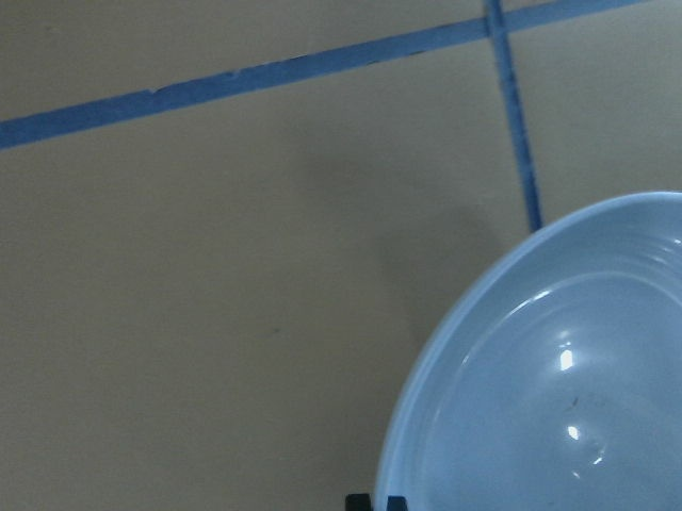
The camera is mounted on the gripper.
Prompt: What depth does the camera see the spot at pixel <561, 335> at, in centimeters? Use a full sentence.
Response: The z-distance from the camera to the spot at pixel <561, 335> is 18.6 cm.

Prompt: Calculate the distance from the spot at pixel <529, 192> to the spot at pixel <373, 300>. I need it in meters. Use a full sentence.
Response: The vector from the spot at pixel <529, 192> to the spot at pixel <373, 300> has a length of 0.101 m.

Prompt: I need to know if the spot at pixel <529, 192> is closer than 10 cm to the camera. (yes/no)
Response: no

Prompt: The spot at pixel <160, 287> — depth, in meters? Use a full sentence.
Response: The distance from the camera to the spot at pixel <160, 287> is 0.200 m.

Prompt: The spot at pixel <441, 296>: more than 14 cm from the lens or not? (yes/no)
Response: yes

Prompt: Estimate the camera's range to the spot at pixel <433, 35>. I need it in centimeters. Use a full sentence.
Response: The camera is separated from the spot at pixel <433, 35> by 23.1 cm.

